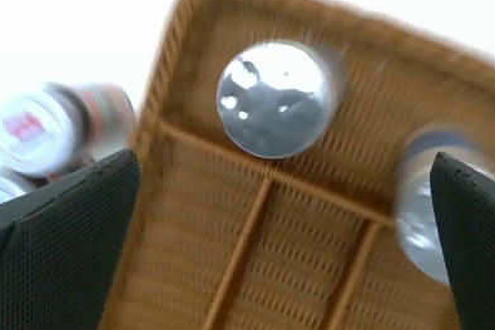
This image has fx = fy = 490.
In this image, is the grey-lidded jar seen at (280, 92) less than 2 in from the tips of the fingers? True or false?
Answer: false
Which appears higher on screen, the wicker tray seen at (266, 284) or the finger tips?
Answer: the finger tips
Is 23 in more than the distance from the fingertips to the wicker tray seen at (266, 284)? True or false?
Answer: true
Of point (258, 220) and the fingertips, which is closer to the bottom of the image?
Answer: point (258, 220)
